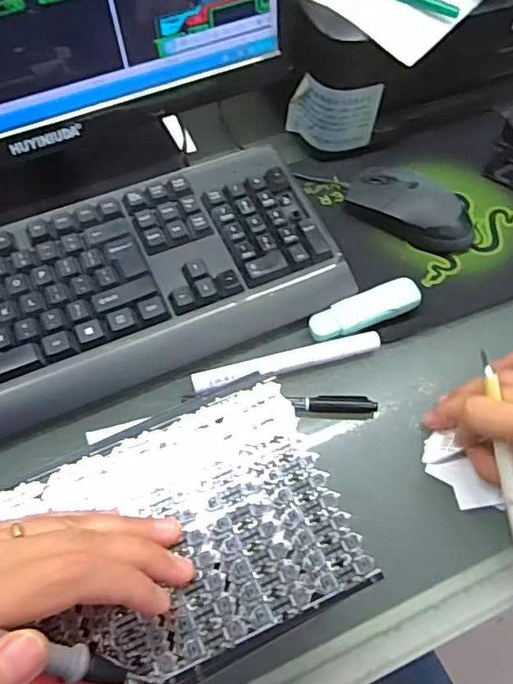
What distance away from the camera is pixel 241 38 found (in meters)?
0.45

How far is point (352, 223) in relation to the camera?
0.49 metres

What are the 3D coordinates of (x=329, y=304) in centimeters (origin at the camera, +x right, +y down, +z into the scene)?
(5.7, -2.9, 42.8)

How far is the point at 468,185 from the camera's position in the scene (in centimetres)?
50.9

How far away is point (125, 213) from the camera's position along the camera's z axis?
0.44 meters

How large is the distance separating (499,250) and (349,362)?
18.0cm

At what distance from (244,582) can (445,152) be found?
44.6cm

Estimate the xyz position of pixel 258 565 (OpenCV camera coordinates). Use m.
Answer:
(0.001, 0.104, 0.243)

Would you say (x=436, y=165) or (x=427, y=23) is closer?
(x=427, y=23)

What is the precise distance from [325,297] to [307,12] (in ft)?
0.74

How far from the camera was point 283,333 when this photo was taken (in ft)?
1.39

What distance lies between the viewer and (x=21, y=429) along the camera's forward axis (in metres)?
0.37

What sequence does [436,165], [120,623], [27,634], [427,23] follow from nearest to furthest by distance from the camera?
1. [27,634]
2. [120,623]
3. [427,23]
4. [436,165]

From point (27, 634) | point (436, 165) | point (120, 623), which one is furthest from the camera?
point (436, 165)

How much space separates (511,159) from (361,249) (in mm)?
191

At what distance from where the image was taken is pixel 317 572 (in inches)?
9.51

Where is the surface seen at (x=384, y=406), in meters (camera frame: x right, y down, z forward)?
(0.095, 0.048, 0.398)

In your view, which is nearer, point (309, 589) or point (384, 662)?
point (309, 589)

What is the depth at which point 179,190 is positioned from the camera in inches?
17.68

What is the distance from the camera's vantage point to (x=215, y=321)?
0.41 m

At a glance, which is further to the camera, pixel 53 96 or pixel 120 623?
pixel 53 96

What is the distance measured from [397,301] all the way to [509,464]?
148mm

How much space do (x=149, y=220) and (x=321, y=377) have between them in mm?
184
